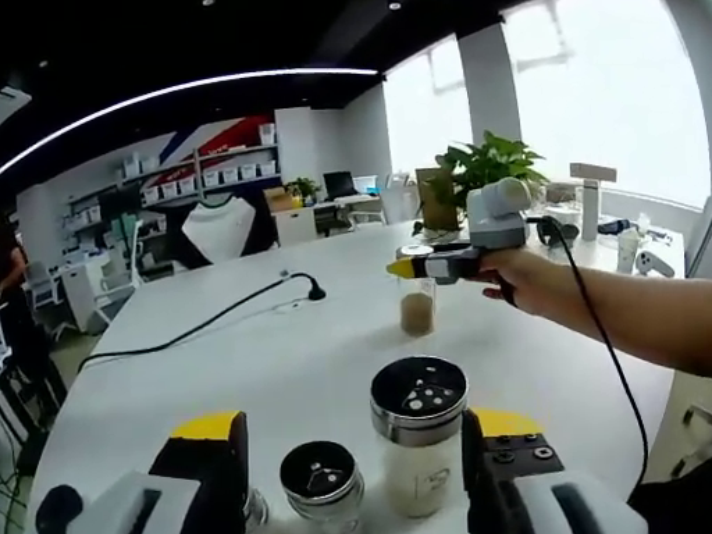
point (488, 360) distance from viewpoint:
332 millimetres.
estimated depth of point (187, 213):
1062 millimetres.
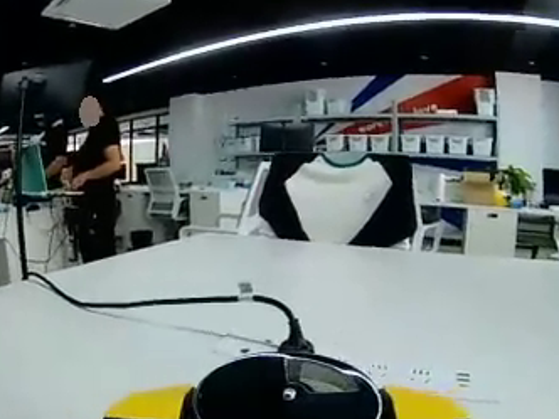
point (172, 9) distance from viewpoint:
3402 millimetres.
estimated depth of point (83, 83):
1643 millimetres.
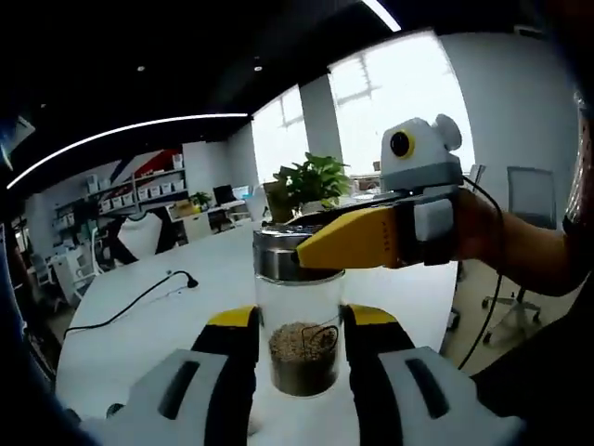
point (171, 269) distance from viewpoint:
633 millimetres.
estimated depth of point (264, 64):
2228 millimetres.
